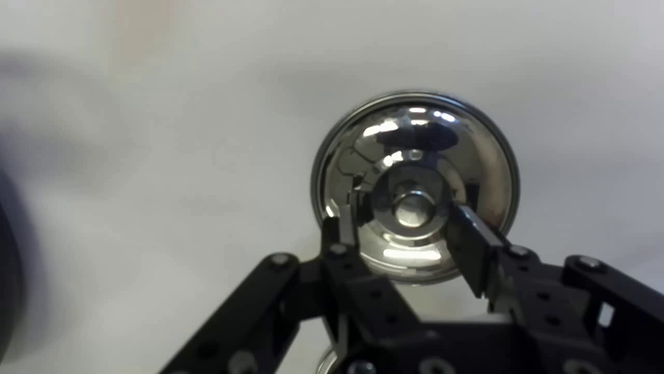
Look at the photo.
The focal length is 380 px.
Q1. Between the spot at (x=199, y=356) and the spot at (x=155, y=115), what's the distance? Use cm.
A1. 15.0 cm.

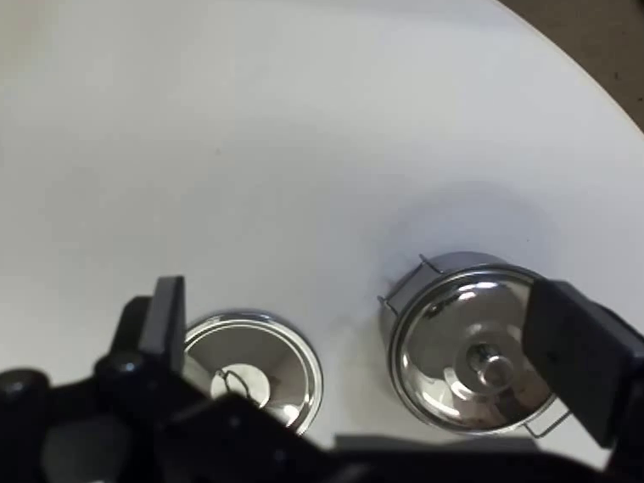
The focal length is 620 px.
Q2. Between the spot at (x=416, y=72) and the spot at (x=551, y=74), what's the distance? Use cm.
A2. 7.0 cm.

